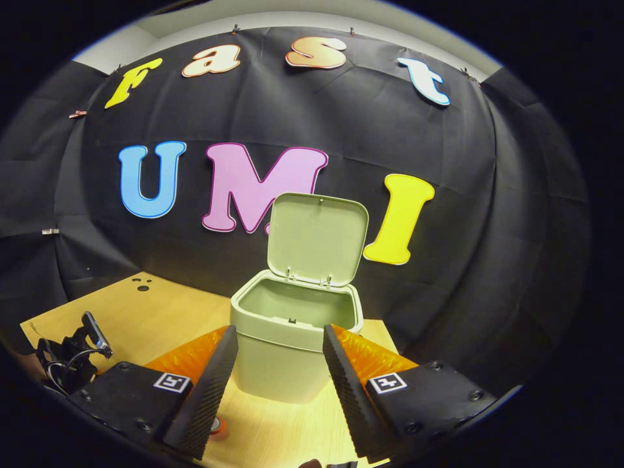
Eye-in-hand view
Can you tell me whether the surface at (401, 342) or the surface at (155, 121) is closer to the camera? Answer in JSON.
=> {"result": "surface at (155, 121)"}
is the surface at (345, 241) more distant from the lens than the surface at (400, 162)
Answer in JSON.
=> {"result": false}
Depth reading at the surface at (136, 169)? (in inches) Answer in JSON.
=> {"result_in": 19.9}
Tell me how far into the scene the surface at (203, 159) sits, measured from the camera. (in inches) Answer in JSON.
=> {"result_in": 21.1}
Checking: how far is the surface at (393, 208) from my camera right now? (in inches) Answer in JSON.
=> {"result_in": 22.3}
How far apart, point to point, are the surface at (401, 342) and the surface at (203, 159)? (in inches) Answer in JSON.
=> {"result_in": 43.5}
